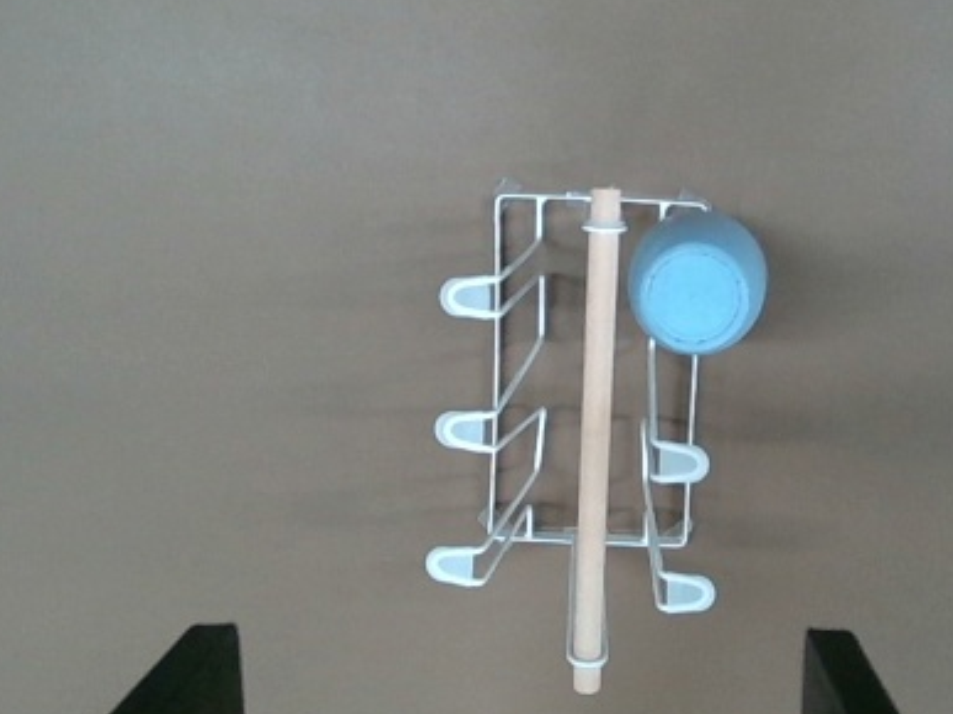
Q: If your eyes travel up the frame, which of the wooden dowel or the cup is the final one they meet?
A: the cup
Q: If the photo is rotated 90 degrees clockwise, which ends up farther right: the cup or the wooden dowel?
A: the cup
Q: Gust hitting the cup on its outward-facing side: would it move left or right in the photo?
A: left
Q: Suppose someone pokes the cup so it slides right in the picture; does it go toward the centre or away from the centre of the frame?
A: away from the centre
